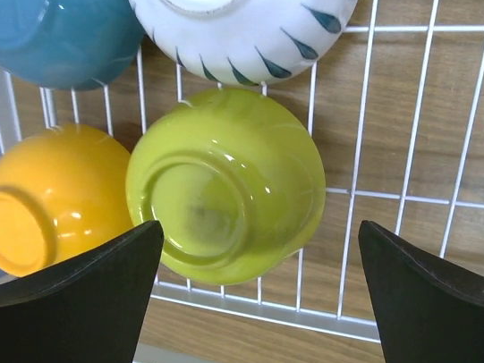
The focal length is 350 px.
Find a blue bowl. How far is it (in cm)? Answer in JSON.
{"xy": [63, 29], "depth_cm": 17.0}
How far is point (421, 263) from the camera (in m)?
0.096
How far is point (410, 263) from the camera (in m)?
0.096
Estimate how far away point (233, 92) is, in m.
0.187
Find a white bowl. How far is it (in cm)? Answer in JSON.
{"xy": [239, 25], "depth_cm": 13.7}
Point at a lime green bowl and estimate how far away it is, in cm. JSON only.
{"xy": [227, 170], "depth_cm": 15.5}
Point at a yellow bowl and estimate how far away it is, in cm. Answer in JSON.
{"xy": [55, 204], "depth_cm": 19.0}
